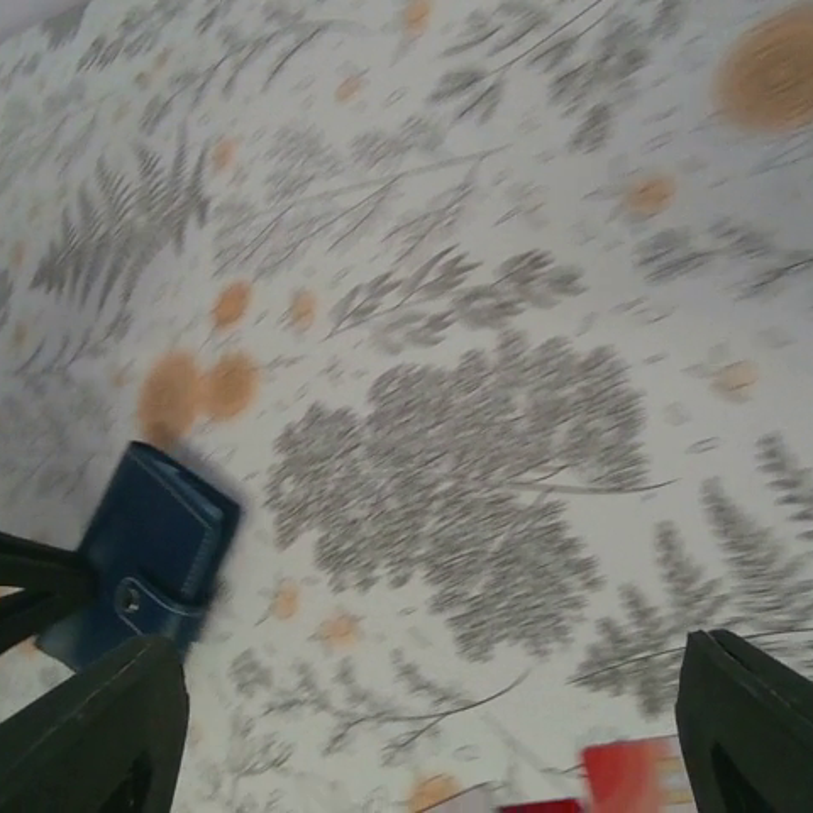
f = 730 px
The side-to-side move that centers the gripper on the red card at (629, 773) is 5.3 cm right.
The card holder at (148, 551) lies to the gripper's left.
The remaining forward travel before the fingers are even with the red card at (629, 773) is 6.9 cm.
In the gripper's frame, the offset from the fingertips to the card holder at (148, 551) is 12.4 cm left, 11.3 cm down and 17.7 cm forward.
